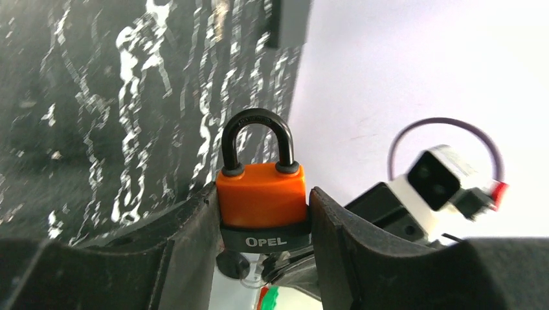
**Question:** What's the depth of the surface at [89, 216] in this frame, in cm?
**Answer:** 27.9 centimeters

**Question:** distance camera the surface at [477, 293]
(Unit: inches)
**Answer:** 1.3 inches

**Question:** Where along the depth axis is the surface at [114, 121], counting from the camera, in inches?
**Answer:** 10.9 inches

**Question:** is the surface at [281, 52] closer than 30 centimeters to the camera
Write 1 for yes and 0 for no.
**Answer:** 0

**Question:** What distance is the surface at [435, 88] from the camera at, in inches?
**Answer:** 25.5 inches

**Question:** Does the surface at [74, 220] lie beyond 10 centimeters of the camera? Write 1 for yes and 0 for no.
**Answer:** 1

